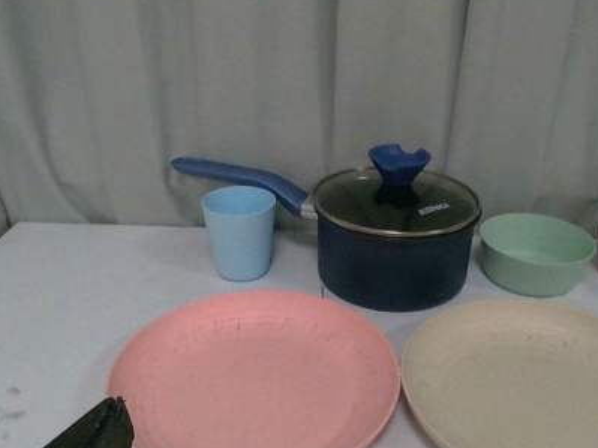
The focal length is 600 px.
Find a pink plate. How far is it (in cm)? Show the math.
Location: (255, 382)
Edge pixels: (107, 391), (399, 391)
Size in the image = 399 - 107 = 292 px
Physical size ≈ 21.9 cm
Depth = focal length · physical size / size in the image = 600 · 21.9 / 292 = 45.0 cm
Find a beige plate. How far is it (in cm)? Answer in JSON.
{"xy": [553, 394], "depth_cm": 47.6}
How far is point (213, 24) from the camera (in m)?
0.589
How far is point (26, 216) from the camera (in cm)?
74.6
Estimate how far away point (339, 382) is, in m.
0.488
